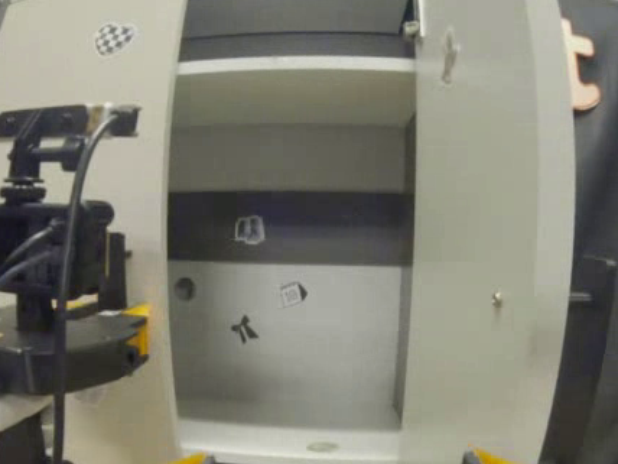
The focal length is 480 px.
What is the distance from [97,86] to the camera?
0.401m

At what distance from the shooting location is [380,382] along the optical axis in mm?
709

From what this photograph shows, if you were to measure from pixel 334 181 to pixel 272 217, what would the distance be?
0.378ft

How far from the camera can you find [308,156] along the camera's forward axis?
0.710 meters

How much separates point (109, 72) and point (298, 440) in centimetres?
50.4

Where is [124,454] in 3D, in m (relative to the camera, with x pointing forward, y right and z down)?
(0.410, -0.200, 0.260)

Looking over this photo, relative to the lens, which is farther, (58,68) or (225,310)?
(225,310)

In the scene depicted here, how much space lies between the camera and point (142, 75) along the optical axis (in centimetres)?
40.0

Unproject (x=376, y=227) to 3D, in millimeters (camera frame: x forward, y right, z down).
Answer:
(708, 103, -8)

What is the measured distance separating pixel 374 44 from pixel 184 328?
59.7 cm

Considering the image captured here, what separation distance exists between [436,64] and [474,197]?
0.143m

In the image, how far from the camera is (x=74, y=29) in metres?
0.404

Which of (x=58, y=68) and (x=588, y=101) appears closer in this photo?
(x=58, y=68)

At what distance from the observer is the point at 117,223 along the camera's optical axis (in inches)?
15.64

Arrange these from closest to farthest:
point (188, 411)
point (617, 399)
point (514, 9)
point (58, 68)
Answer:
1. point (514, 9)
2. point (58, 68)
3. point (188, 411)
4. point (617, 399)

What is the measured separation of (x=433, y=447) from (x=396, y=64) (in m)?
0.360

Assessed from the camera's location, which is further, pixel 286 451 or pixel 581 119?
pixel 581 119

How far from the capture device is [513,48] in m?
0.164

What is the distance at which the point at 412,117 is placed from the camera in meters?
0.582

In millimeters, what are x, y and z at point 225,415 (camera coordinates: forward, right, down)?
(608, -123, 295)

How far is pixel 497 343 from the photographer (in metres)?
0.175

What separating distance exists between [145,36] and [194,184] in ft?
1.149

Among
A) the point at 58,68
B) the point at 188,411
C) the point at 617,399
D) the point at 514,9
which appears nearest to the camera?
the point at 514,9
